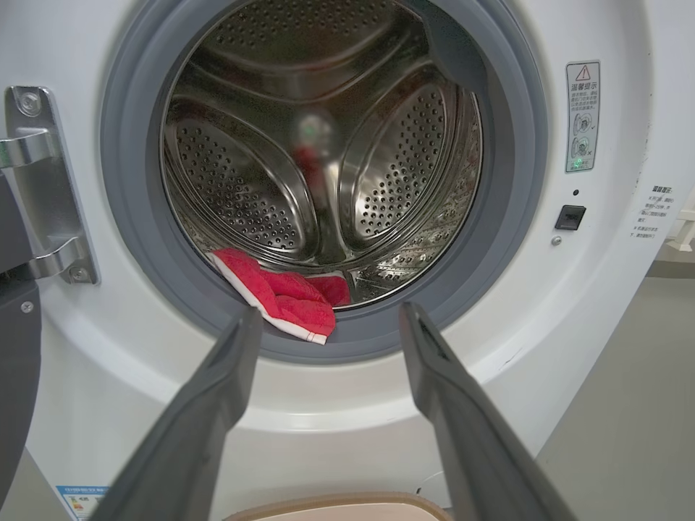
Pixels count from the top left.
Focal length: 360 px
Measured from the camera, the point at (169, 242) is 28.0 centimetres away.
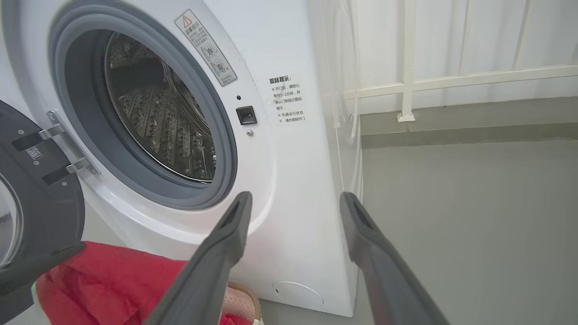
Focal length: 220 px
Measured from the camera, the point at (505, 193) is 61.3 centimetres away.
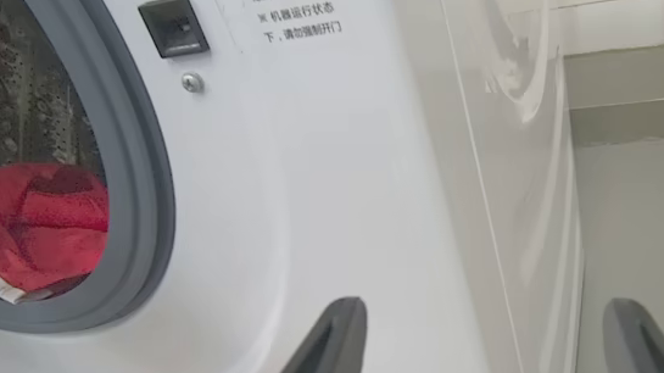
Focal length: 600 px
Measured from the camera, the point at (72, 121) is 65.7 centimetres away.
